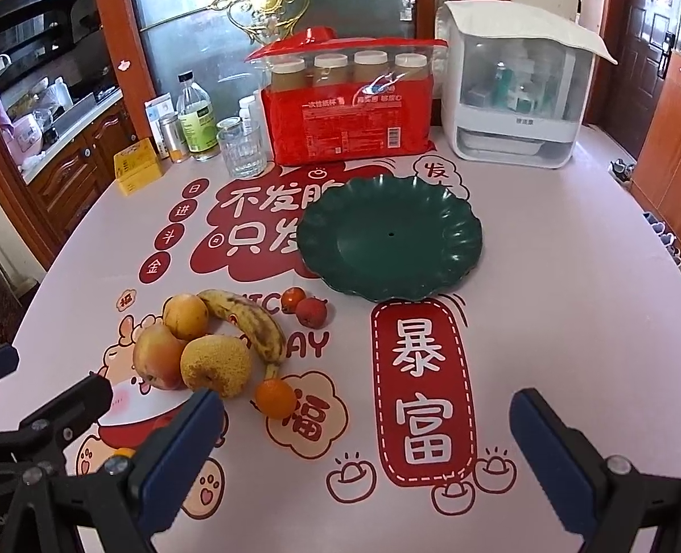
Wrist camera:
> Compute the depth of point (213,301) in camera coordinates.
383 mm.
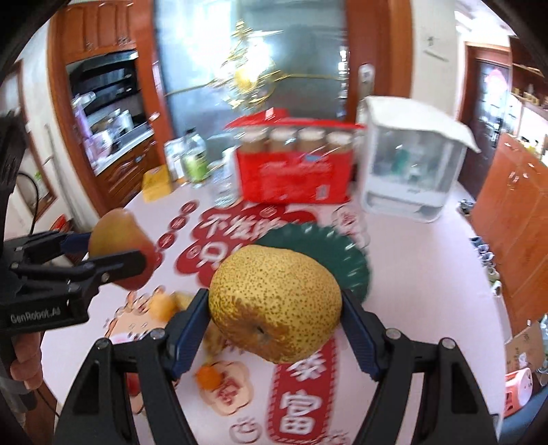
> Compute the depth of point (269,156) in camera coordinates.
454 mm.
